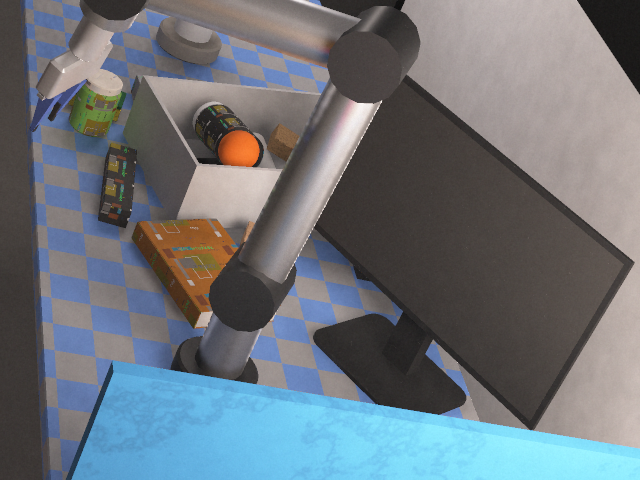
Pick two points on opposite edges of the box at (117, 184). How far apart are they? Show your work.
Physical span ≈ 5.0 cm
Endpoints: (102, 183), (133, 186)
Span in pixels = √((133 - 102)² + (186 - 183)²) = 31 px
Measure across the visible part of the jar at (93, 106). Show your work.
Physical span ≈ 11.3 cm
Endpoints: (84, 134), (107, 71)
Span in pixels = √((107 - 84)² + (134 - 71)²) = 67 px
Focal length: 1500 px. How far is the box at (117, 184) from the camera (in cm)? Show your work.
Depth = focal length × physical span / span in pixels = 1500 × 5.0 / 31 = 241.9 cm
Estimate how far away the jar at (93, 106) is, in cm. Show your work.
Depth = focal length × physical span / span in pixels = 1500 × 11.3 / 67 = 253.0 cm
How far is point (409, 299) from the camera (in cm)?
227.2
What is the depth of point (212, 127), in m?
2.55
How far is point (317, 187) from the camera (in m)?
1.92
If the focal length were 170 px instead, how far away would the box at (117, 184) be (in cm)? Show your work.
Depth = focal length × physical span / span in pixels = 170 × 5.0 / 31 = 27.4 cm
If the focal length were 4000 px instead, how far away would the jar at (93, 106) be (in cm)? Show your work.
Depth = focal length × physical span / span in pixels = 4000 × 11.3 / 67 = 674.6 cm
